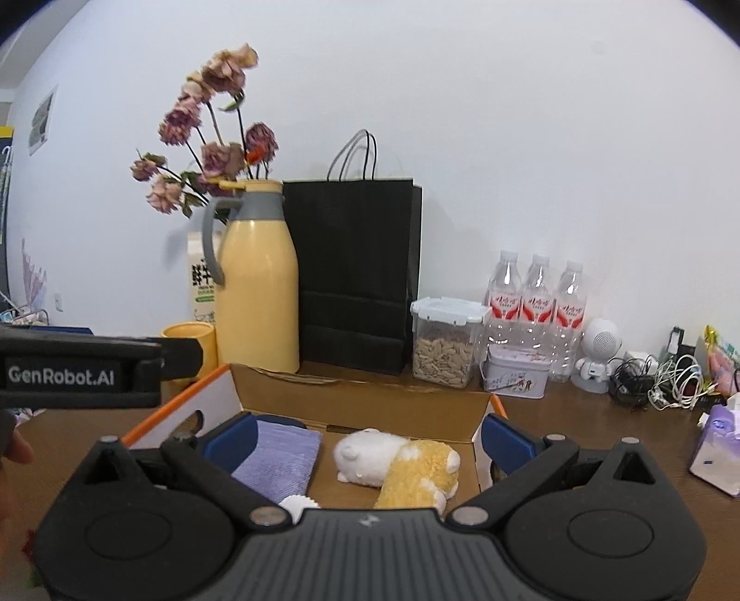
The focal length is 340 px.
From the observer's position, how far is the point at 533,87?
0.48 metres

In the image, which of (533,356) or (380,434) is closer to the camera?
(380,434)

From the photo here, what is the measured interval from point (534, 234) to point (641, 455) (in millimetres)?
589

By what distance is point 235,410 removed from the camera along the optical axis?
1.340 feet

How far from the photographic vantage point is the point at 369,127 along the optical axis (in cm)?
59.1

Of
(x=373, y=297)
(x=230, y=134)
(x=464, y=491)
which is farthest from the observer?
(x=230, y=134)

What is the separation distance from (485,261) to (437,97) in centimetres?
33.7

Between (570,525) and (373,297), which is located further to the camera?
(373,297)

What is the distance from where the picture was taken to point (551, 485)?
0.07 metres

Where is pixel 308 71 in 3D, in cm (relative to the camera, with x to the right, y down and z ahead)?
(-13.6, -57.2, 58.2)

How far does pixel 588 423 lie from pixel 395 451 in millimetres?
337

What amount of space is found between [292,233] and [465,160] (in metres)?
0.35

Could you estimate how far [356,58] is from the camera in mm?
548

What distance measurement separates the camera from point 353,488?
12.16 inches

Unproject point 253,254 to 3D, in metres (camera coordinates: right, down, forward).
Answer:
(-0.169, -0.115, 0.468)

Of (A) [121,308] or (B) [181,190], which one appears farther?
(A) [121,308]

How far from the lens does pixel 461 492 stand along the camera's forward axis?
1.003 feet

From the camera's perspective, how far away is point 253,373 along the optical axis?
40.7cm

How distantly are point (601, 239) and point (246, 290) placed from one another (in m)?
0.63

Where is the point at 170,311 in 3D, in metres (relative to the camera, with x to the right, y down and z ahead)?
(-0.572, -0.064, 0.866)

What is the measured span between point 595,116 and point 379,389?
0.64 meters

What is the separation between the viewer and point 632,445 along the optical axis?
2.84 inches

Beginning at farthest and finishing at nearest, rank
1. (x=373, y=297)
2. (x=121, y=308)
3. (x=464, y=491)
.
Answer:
(x=121, y=308), (x=373, y=297), (x=464, y=491)
